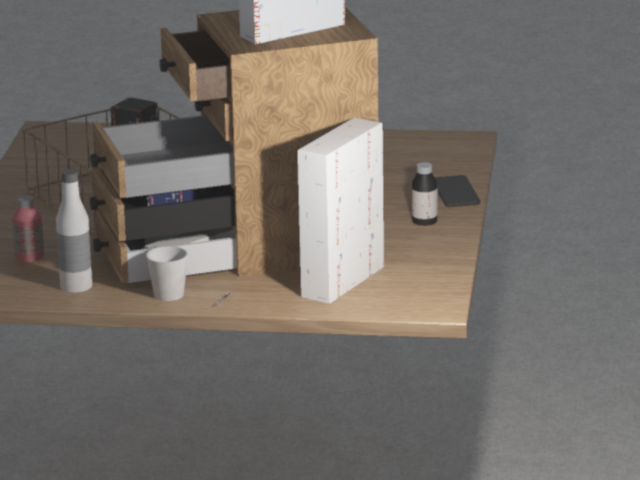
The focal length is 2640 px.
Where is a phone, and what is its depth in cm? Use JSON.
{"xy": [456, 191], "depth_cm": 536.6}
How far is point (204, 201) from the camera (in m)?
4.950
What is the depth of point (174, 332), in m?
6.347
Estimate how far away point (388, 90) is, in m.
7.910
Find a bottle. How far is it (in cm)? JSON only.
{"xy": [73, 237], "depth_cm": 491.4}
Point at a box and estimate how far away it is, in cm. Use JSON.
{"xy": [341, 209], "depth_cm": 485.5}
